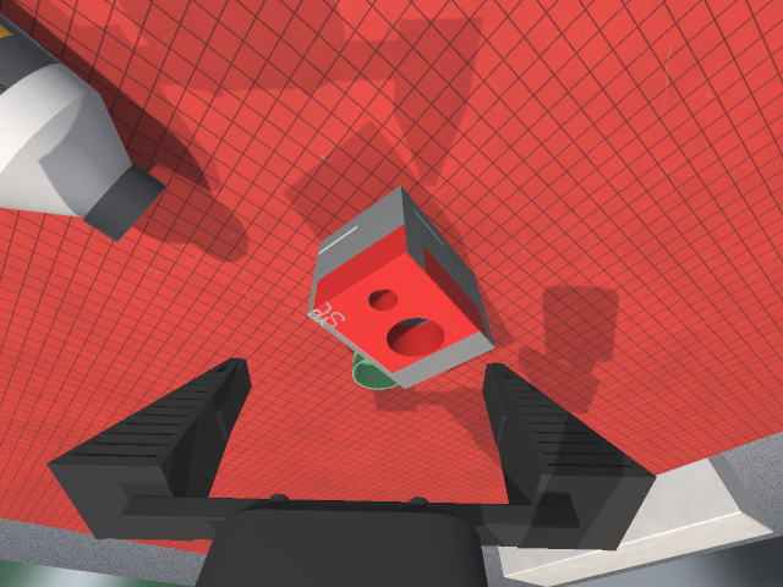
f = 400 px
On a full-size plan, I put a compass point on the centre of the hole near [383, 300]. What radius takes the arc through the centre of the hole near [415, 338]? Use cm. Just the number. 2.8
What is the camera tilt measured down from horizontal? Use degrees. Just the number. 48
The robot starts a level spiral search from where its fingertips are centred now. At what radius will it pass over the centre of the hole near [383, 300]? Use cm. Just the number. 1.6
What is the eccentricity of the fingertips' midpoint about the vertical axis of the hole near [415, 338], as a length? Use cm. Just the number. 2.3
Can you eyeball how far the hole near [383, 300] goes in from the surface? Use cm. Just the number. 0.8
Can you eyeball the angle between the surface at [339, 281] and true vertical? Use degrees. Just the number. 0
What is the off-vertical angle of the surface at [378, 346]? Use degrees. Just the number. 90
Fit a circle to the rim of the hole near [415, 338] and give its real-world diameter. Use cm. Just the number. 2.6
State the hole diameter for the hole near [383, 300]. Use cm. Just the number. 1.2
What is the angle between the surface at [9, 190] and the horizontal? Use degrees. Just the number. 32
